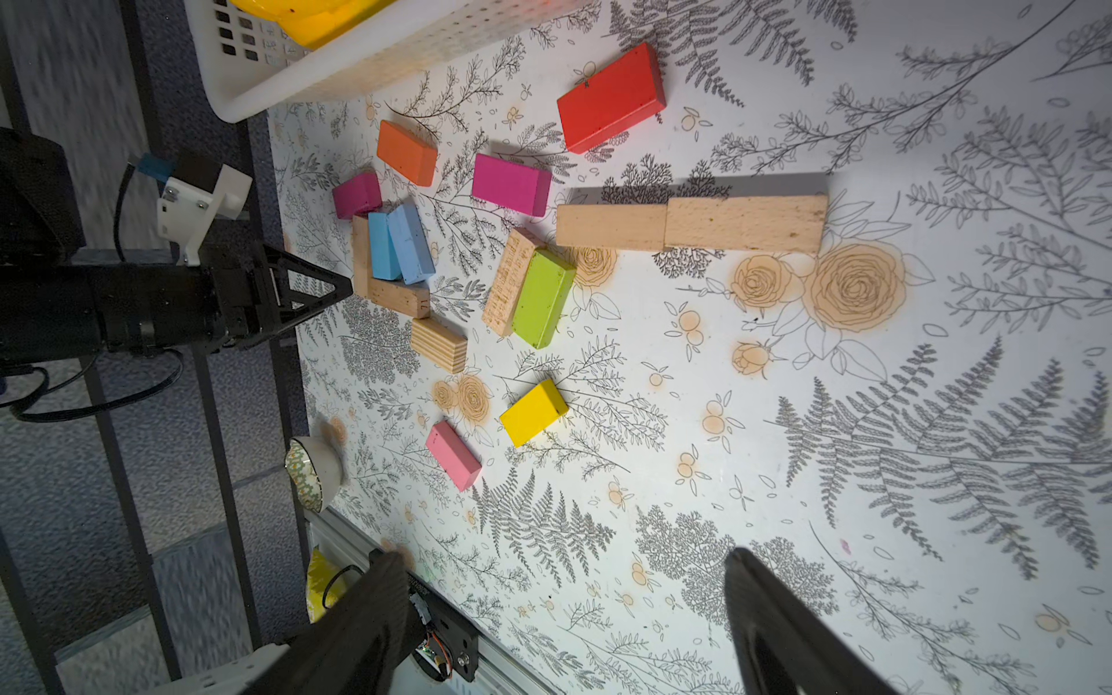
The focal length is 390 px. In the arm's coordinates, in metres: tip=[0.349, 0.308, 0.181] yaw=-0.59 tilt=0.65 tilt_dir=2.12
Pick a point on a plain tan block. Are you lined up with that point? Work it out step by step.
Plain tan block: at (762, 223)
Where the gripper would land if lowered straight down: (725, 390)
Gap right in the image ≈ 0.014 m
Gap up in the image ≈ 0.087 m
Image right, in the arm's axes = (cos(yaw), sin(yaw)) = (cos(-0.59), sin(-0.59)) = (0.831, -0.556)
Image up, in the arm's axes = (-sin(yaw), cos(yaw)) = (0.556, 0.831)
Move = gap right × image right + gap up × image up = 0.014 × (0.831, -0.556) + 0.087 × (0.556, 0.831) = (0.060, 0.065) m
New position = tip + move = (0.349, 0.308) + (0.060, 0.065) = (0.409, 0.373) m
Length of the move = √(0.060² + 0.065²) = 0.088 m
Lined up (within 0.02 m)? 0.088 ≥ 0.02, so no
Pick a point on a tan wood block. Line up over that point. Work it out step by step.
Tan wood block: at (507, 283)
Where the gripper would land if lowered straight down: (725, 390)
Gap right in the image ≈ -0.155 m
Gap up in the image ≈ 0.054 m
Image right, in the arm's axes = (cos(yaw), sin(yaw)) = (cos(-0.59), sin(-0.59)) = (0.831, -0.556)
Image up, in the arm's axes = (-sin(yaw), cos(yaw)) = (0.556, 0.831)
Move = gap right × image right + gap up × image up = -0.155 × (0.831, -0.556) + 0.054 × (0.556, 0.831) = (-0.099, 0.131) m
New position = tip + move = (0.349, 0.308) + (-0.099, 0.131) = (0.250, 0.439) m
Length of the move = √((-0.099)² + 0.131²) = 0.164 m
Lined up before moving (within 0.02 m)? 0.164 ≥ 0.02, so no
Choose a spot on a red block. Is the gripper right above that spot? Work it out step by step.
Red block: at (619, 97)
Where the gripper would land if lowered straight down: (725, 390)
Gap right in the image ≈ -0.065 m
Gap up in the image ≈ 0.154 m
Image right, in the arm's axes = (cos(yaw), sin(yaw)) = (cos(-0.59), sin(-0.59)) = (0.831, -0.556)
Image up, in the arm's axes = (-sin(yaw), cos(yaw)) = (0.556, 0.831)
Move = gap right × image right + gap up × image up = -0.065 × (0.831, -0.556) + 0.154 × (0.556, 0.831) = (0.032, 0.164) m
New position = tip + move = (0.349, 0.308) + (0.032, 0.164) = (0.381, 0.472) m
Length of the move = √(0.032² + 0.164²) = 0.167 m
Lined up (within 0.02 m)? 0.167 ≥ 0.02, so no
